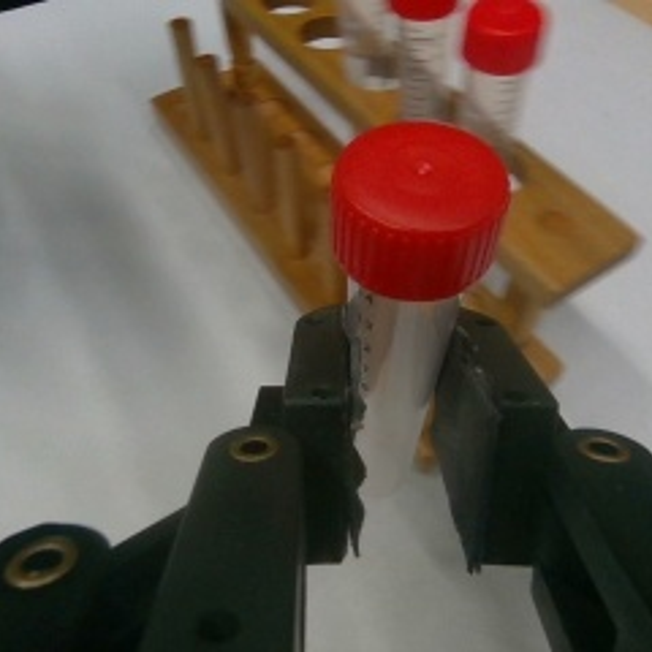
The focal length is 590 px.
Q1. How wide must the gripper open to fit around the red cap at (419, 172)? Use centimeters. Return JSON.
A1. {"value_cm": 1.6}

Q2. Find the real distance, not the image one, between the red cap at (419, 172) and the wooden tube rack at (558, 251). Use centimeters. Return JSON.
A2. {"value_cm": 12.0}

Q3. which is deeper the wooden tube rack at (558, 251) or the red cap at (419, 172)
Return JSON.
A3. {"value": "wooden tube rack"}

